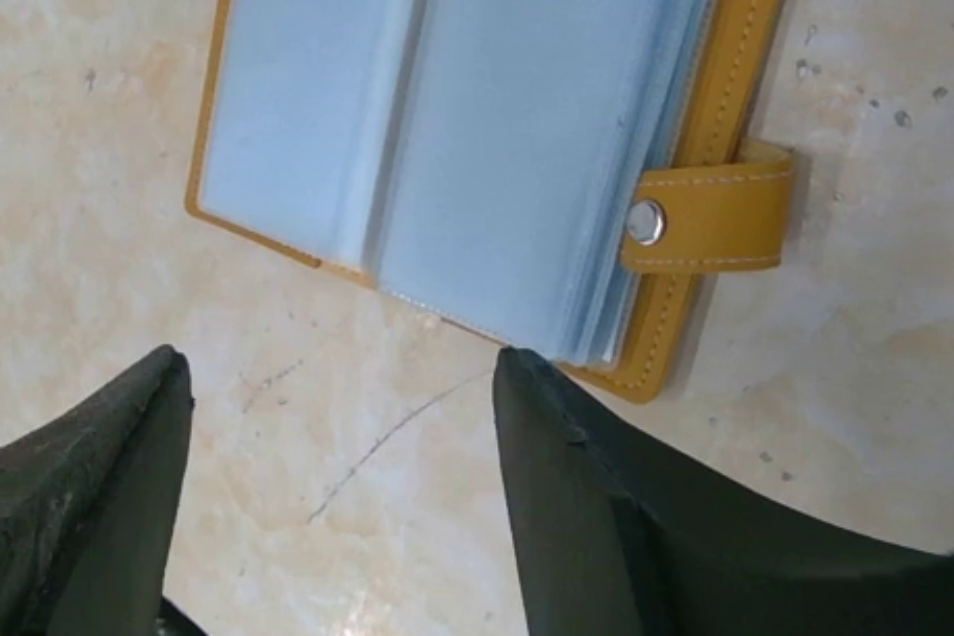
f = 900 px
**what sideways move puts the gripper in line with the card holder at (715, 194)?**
0.073 m to the right

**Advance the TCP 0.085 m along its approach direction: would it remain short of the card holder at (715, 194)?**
no

